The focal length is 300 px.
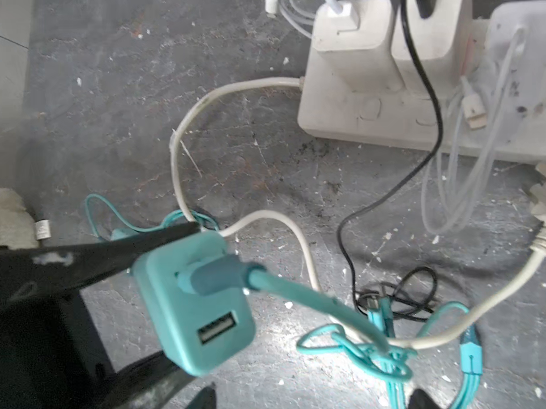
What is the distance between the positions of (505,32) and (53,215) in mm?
576

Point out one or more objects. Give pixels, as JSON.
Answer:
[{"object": "teal cable", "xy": [309, 300]}, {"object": "black cable", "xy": [439, 123]}]

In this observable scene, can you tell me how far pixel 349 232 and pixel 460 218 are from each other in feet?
0.291

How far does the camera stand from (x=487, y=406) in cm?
19.0

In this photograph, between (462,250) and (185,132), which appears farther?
(185,132)

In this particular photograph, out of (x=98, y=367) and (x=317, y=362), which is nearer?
(x=98, y=367)

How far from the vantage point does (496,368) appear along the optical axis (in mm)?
189

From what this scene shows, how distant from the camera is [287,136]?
0.968 feet

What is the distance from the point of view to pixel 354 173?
25.7 centimetres

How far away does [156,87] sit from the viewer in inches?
15.58

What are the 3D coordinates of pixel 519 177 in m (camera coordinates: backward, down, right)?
(-0.192, -0.018, 0.175)

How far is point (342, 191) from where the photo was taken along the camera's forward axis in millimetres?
262

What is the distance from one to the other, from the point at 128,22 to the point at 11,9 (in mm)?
328

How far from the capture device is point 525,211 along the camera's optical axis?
0.618 feet

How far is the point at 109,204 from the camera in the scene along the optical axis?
433 mm

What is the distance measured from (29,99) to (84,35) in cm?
15.9

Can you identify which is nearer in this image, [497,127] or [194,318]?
[194,318]

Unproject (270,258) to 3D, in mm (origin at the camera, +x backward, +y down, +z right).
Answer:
(-298, 50, -1)
